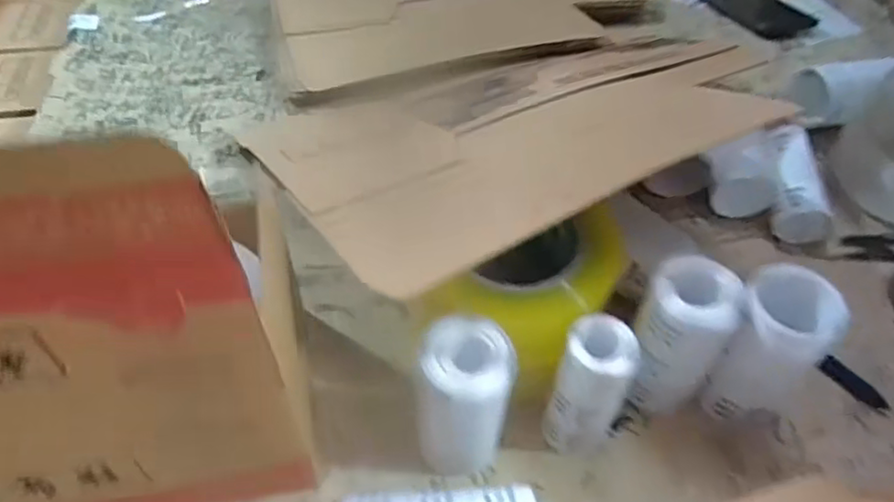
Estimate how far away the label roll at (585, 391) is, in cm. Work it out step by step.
Edges: (614, 316), (573, 453)
Actual size ≈ 7.8 cm
Size in the image = √((614 − 573)² + (453 − 316)²) = 143 px
Focal length ≈ 660 px
Distance from the camera = focal length × actual size / size in the image = 660 × 7.8 / 143 = 36.0 cm
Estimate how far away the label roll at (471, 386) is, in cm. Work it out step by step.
Edges: (473, 315), (453, 475)
Actual size ≈ 8.6 cm
Size in the image = √((473 − 453)² + (475 − 315)²) = 161 px
Distance from the camera = focal length × actual size / size in the image = 660 × 8.6 / 161 = 35.3 cm
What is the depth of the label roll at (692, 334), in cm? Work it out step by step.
Edges: (709, 258), (651, 413)
Actual size ≈ 9.5 cm
Size in the image = √((709 − 651)² + (413 − 258)²) = 165 px
Distance from the camera = focal length × actual size / size in the image = 660 × 9.5 / 165 = 38.0 cm
